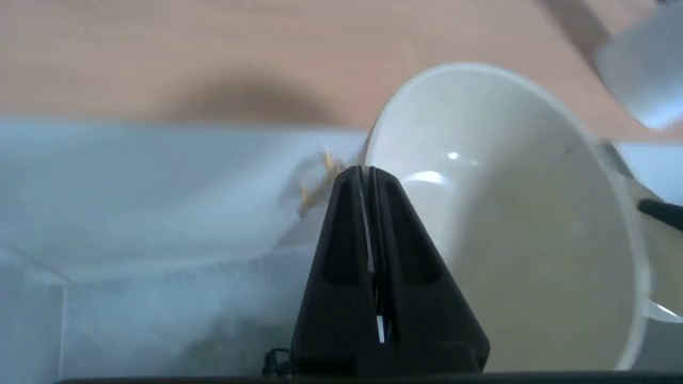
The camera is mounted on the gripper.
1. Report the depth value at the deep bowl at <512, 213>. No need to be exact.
192 mm.
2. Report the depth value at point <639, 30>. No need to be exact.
484 mm.
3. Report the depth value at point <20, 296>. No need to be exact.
545 mm.
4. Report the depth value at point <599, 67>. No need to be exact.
502 mm.
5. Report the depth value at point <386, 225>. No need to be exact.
91 mm.
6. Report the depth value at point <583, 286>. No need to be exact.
162 mm.
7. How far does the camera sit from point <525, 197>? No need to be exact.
190 mm.
